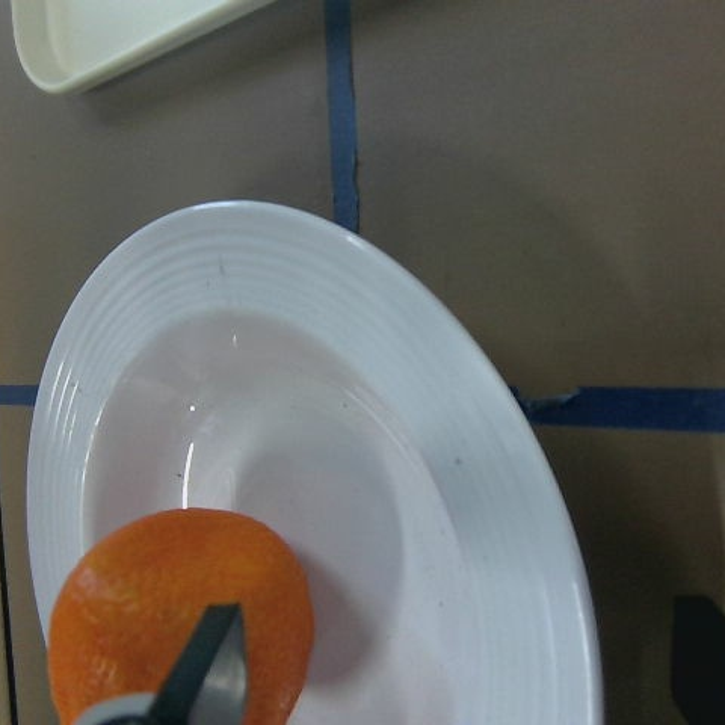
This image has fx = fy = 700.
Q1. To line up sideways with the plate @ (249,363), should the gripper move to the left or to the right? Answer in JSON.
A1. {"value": "left"}

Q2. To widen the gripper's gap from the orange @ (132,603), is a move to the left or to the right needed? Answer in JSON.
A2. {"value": "right"}

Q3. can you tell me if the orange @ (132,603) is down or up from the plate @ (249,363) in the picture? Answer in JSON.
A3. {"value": "down"}

